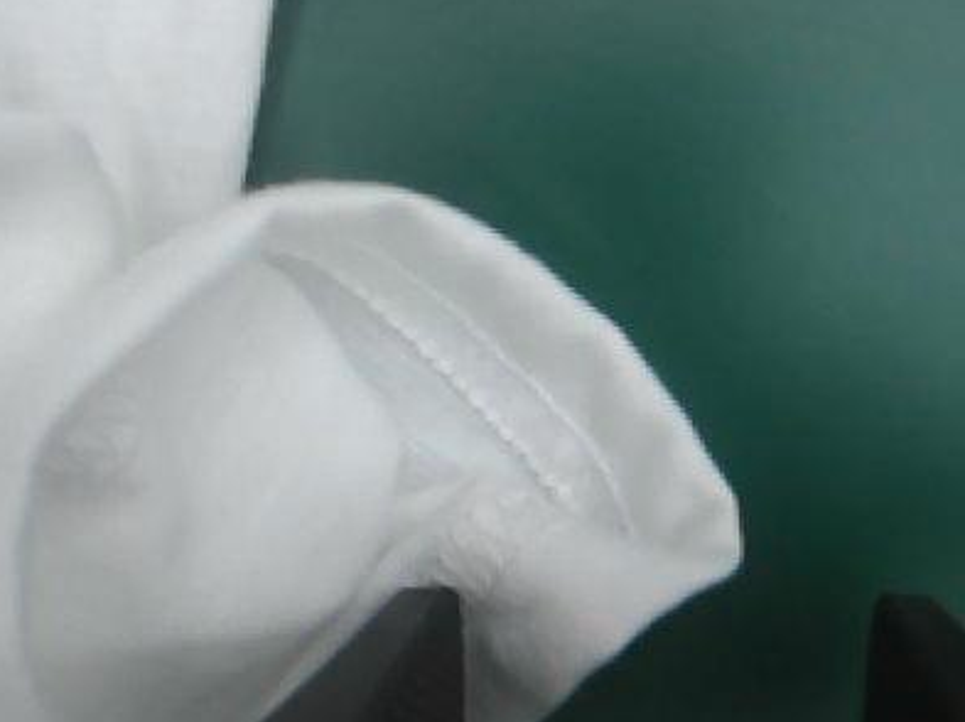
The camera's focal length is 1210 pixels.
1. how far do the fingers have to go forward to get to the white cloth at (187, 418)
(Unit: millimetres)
6 millimetres.
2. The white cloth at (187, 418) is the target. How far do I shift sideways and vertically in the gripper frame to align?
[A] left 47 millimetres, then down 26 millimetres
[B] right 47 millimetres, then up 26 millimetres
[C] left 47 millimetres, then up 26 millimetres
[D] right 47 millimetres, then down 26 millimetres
[C]
